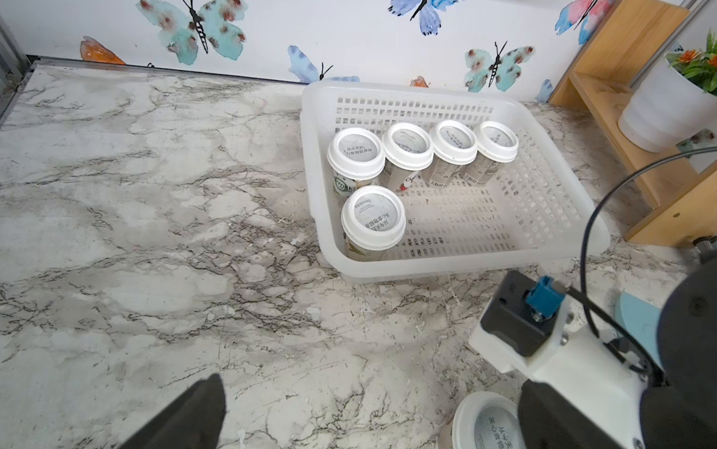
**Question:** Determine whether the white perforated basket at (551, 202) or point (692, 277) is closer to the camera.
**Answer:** Point (692, 277) is nearer the lens.

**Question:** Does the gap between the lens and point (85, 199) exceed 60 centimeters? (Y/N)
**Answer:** N

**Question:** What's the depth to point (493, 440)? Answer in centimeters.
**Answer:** The depth is 25.3 centimeters.

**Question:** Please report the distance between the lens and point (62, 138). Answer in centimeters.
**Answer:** It's about 41.2 centimeters away.

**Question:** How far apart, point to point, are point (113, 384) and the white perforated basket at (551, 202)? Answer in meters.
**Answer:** My estimate is 0.505 meters.

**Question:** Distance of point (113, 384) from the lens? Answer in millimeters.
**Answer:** Around 290 millimeters.

